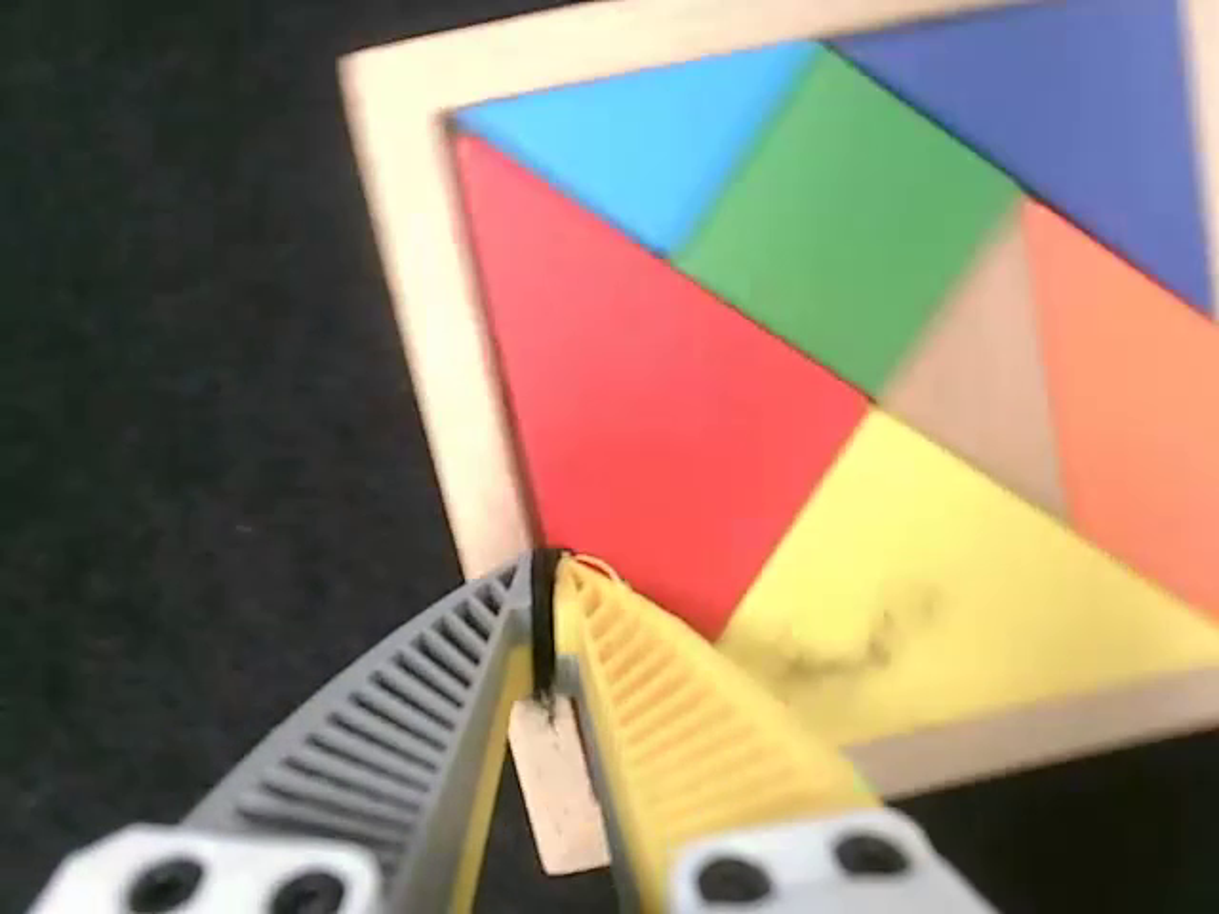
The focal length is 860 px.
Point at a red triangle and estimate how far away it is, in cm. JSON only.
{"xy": [679, 433], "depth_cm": 12.3}
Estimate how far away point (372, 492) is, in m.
0.128
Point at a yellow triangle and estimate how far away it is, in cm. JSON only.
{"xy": [920, 600], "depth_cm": 12.7}
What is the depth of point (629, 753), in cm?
9.0
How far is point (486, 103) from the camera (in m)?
0.117
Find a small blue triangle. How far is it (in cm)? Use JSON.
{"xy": [644, 147], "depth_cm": 11.9}
